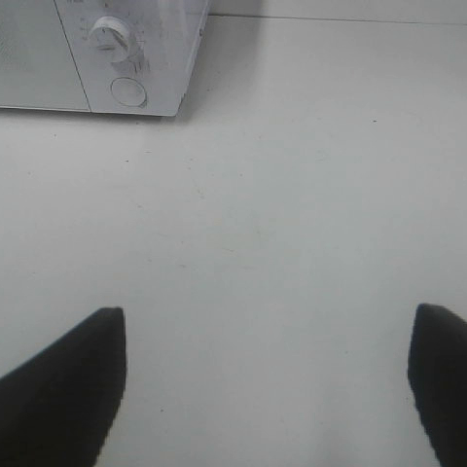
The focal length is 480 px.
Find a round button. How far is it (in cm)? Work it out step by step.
Pixel: (128, 91)
Edge pixels: (111, 91), (145, 91)
Span in pixels = 145 - 111 = 34 px
Actual span: about 3.5 cm
Distance from the camera = focal length * actual span / span in pixels = 480 * 3.5 / 34 = 49.4 cm
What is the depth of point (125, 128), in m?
0.54
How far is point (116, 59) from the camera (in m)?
0.45
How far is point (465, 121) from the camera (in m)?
0.55
